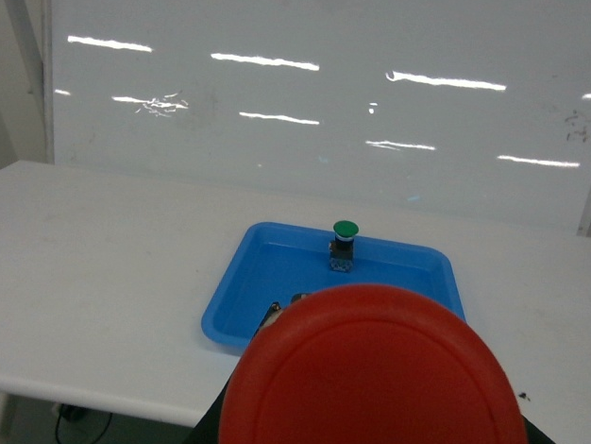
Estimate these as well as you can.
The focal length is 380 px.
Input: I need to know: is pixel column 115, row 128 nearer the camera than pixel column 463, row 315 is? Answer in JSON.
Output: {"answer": false}
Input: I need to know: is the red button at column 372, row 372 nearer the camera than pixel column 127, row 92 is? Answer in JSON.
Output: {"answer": true}
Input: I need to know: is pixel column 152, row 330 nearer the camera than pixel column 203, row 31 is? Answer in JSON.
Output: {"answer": true}
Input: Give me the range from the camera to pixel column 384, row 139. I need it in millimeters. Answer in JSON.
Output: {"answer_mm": 777}
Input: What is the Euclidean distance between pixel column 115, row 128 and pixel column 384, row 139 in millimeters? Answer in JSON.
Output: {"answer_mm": 581}
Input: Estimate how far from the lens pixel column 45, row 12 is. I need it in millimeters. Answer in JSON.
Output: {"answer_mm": 805}
